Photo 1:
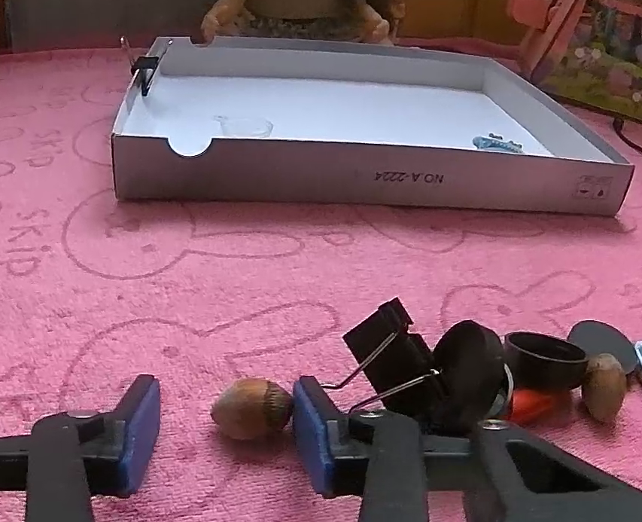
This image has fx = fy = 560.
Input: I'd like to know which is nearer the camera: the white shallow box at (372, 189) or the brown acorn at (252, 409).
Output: the brown acorn
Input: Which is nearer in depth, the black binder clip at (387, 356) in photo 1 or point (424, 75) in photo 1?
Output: the black binder clip at (387, 356) in photo 1
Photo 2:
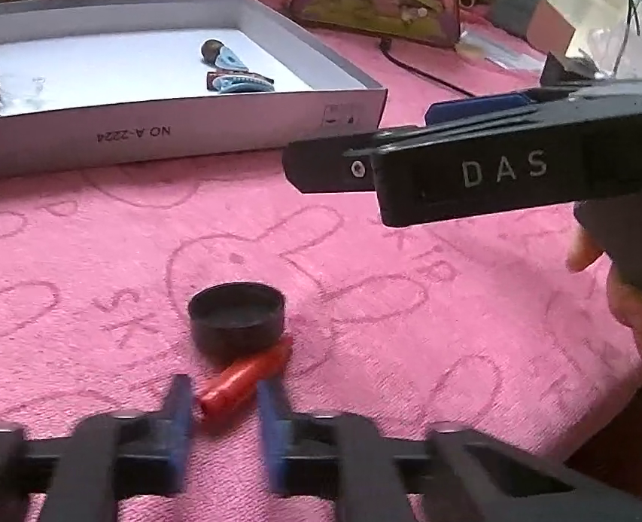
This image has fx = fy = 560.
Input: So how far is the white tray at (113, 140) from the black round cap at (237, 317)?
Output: ~12.6 cm
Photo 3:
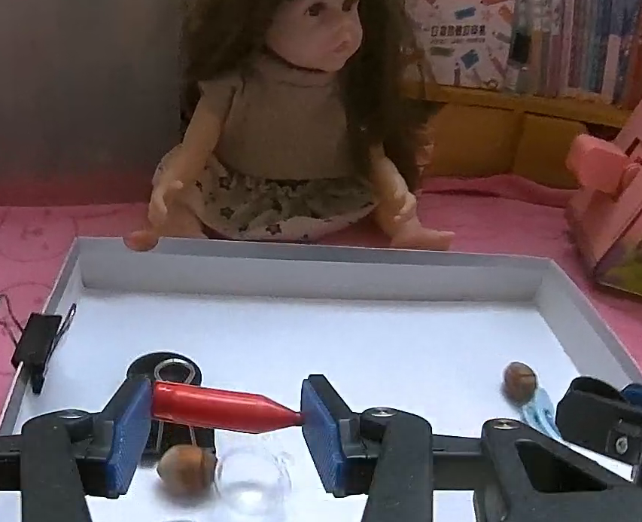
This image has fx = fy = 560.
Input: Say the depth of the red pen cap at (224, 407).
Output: ~15.1 cm
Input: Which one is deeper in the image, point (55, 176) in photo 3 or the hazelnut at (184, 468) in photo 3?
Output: point (55, 176) in photo 3
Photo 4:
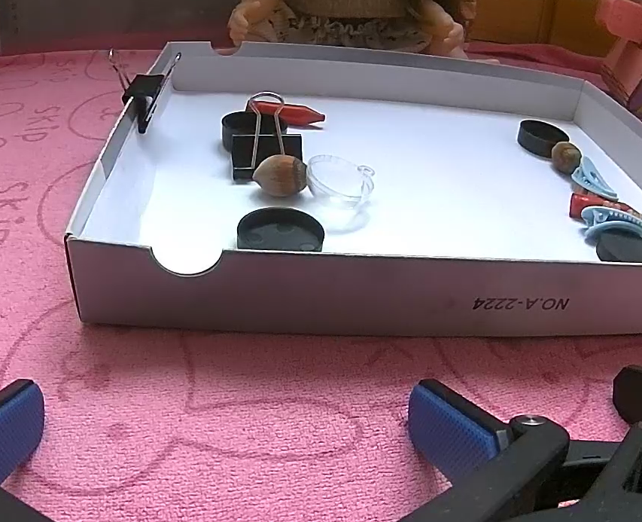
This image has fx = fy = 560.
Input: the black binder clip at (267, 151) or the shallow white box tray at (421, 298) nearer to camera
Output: the shallow white box tray
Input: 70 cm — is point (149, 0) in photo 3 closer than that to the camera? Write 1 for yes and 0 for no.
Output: 1
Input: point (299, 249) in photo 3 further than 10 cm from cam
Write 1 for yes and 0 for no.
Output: 1
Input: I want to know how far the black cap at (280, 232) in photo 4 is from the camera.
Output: ~21.9 cm
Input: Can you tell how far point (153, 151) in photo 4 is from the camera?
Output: ~26.6 cm
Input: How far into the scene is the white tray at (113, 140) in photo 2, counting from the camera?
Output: ~25.5 cm
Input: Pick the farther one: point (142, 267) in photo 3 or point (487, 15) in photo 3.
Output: point (487, 15) in photo 3
